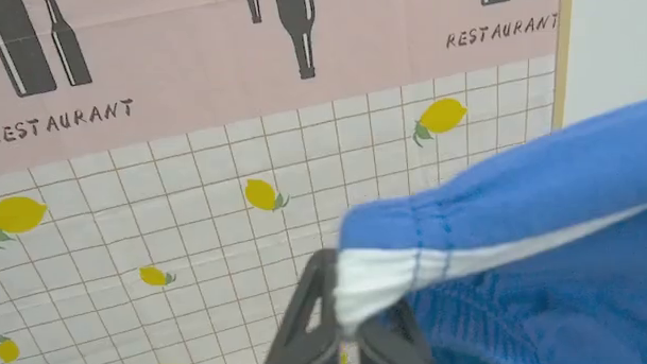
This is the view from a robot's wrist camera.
distance from camera to pixel <109, 13>:
614 millimetres.
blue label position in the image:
Blue label not visible.
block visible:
No.
patterned wall panel pixel:
<75, 182>
farther from camera (pixel <156, 281> vs pixel <55, 85>):
Pixel <156, 281>.
